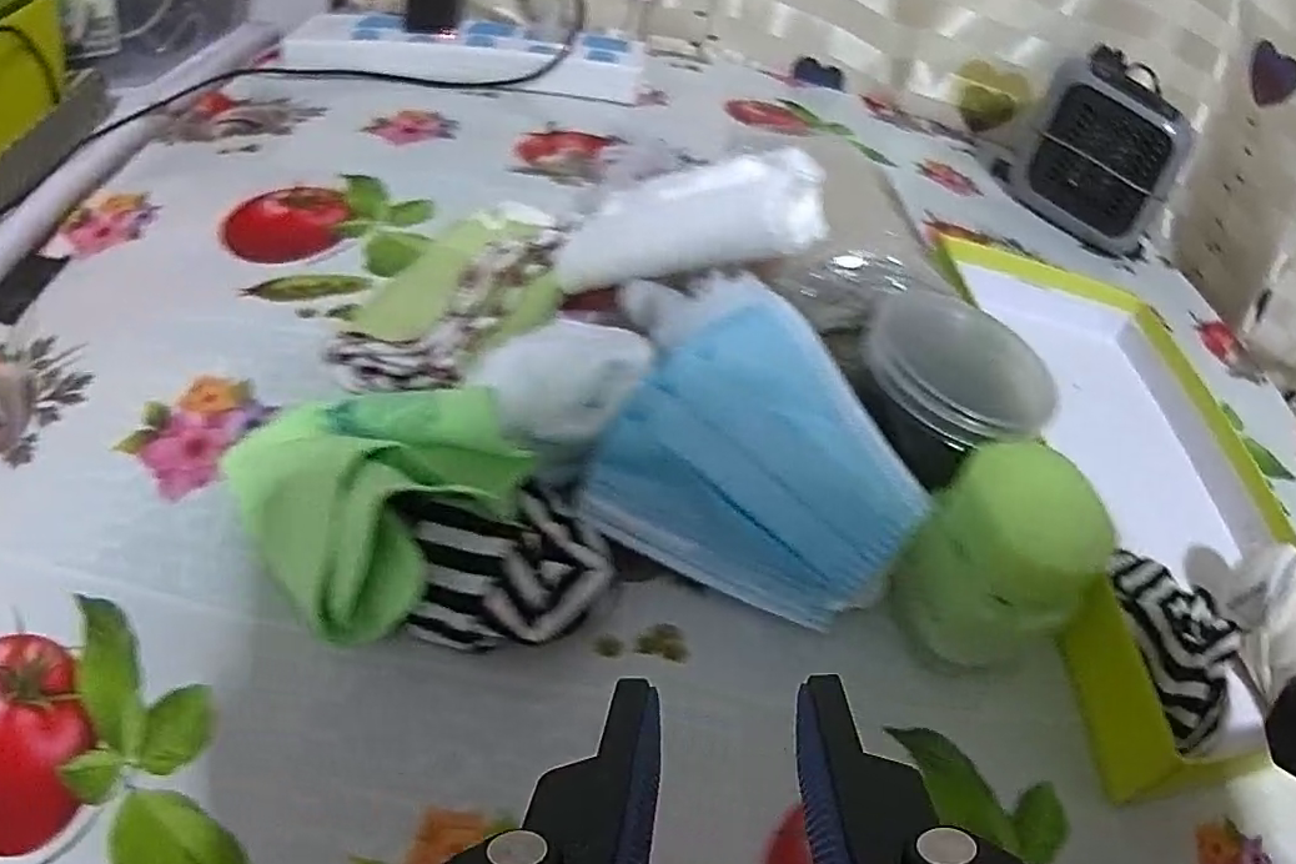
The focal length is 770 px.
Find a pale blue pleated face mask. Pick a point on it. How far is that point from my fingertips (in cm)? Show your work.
Where the fingertips would meet: at (719, 702), depth ≈ 13.1 cm
Pale blue pleated face mask: at (739, 468), depth ≈ 20.6 cm
Forward = object depth - fingertip depth = 20.6 - 13.1 = 7.5 cm
Right of the fingertips ≈ 0.5 cm
Down from the fingertips ≈ -4.4 cm
Straight-line distance = √(forward² + right² + down²) = √(7.5² + 0.5² + (-4.4)²) = 8.7 cm
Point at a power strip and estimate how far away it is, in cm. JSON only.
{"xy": [490, 51], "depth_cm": 42.9}
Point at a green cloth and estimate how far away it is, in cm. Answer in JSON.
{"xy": [317, 480], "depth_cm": 18.3}
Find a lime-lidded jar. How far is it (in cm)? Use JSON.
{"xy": [1010, 547], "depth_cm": 19.5}
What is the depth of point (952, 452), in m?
0.23
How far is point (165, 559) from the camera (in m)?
0.19
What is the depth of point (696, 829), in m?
0.18
